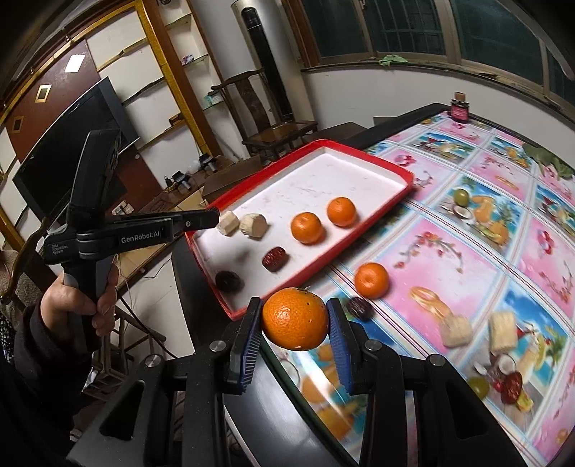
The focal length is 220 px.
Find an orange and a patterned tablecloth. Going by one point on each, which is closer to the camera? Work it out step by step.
Orange: pixel (295, 319), depth ~ 10.0 cm
Patterned tablecloth: pixel (467, 251), depth ~ 20.1 cm
Depths: 10.0 < 20.1
Closer: orange
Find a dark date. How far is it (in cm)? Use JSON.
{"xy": [228, 281], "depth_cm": 23.6}
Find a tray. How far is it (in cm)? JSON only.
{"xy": [375, 185], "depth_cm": 30.9}
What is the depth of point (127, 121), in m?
1.18
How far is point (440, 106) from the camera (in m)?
0.52
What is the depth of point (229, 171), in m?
1.23
